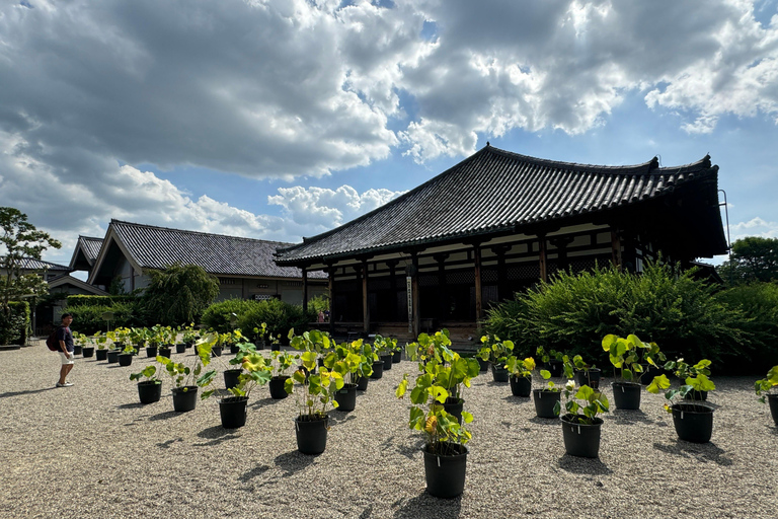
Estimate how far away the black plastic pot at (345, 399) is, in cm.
536.7
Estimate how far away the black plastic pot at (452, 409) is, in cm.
473.4
